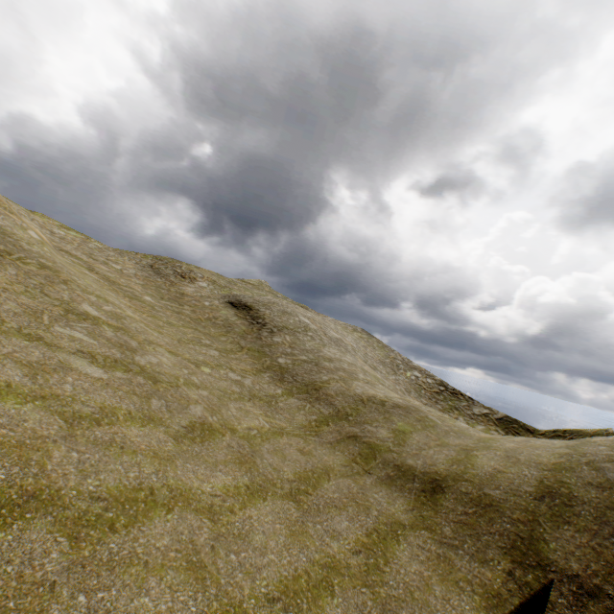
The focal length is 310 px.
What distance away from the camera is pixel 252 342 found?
959 inches

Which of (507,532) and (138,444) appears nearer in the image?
(138,444)

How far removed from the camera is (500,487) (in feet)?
37.1

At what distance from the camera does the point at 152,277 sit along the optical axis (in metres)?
32.0

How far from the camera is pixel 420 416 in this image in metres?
17.6

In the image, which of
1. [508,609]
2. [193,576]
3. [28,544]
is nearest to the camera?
[28,544]

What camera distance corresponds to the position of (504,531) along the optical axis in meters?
9.62

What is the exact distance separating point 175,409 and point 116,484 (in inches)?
171

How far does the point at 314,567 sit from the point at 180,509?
366 cm

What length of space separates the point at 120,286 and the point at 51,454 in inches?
779

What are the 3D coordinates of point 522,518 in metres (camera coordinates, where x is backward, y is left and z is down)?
(-9.98, -7.00, 6.87)

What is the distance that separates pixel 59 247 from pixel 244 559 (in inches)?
1094

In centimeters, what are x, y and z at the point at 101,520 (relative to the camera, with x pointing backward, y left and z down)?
(-641, 429, 445)

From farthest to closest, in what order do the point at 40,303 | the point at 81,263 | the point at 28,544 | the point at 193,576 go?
1. the point at 81,263
2. the point at 40,303
3. the point at 193,576
4. the point at 28,544

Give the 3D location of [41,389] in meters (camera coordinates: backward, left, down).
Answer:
(-8.46, 7.31, 2.29)

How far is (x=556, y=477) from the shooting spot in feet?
37.5

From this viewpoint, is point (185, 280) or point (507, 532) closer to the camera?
point (507, 532)

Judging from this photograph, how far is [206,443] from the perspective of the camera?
10914mm

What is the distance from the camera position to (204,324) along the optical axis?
2541 cm

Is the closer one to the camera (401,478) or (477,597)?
(477,597)

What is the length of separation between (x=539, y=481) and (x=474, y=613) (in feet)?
19.7

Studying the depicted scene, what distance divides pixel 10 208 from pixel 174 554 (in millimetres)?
24294

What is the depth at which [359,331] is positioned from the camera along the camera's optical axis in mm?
48406
